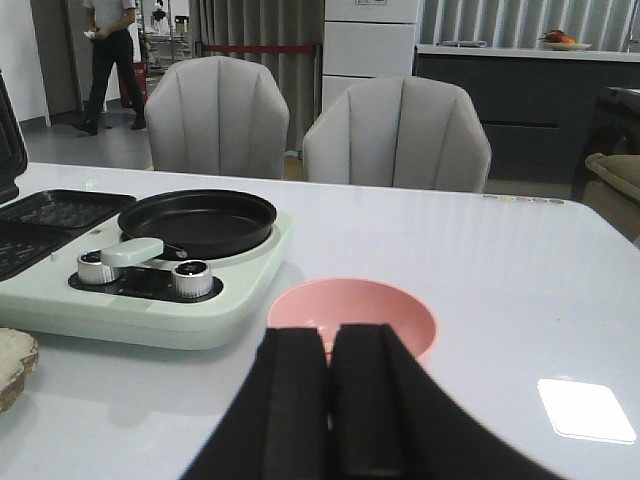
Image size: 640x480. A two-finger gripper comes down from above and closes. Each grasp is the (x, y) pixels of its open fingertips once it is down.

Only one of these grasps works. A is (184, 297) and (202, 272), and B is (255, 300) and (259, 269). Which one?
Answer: A

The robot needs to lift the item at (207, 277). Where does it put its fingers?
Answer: [[156, 282], [227, 290]]

